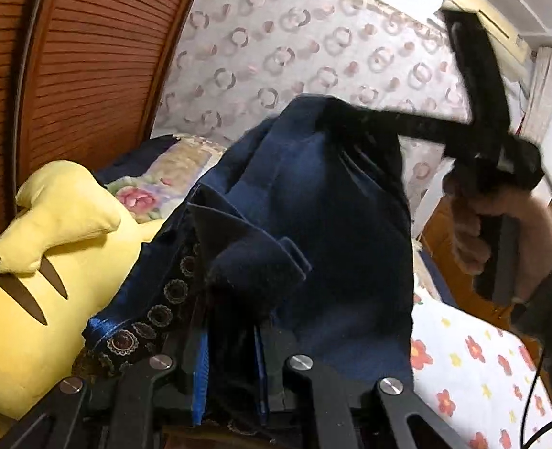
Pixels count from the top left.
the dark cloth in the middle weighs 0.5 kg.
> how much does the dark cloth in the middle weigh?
it weighs 0.5 kg.
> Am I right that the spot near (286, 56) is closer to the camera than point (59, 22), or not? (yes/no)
no
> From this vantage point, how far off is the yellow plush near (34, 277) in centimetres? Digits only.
21.5
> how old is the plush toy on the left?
i can't tell its age from the photo.
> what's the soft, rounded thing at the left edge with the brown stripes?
it's a plush toy.
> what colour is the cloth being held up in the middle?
it's dark navy blue.
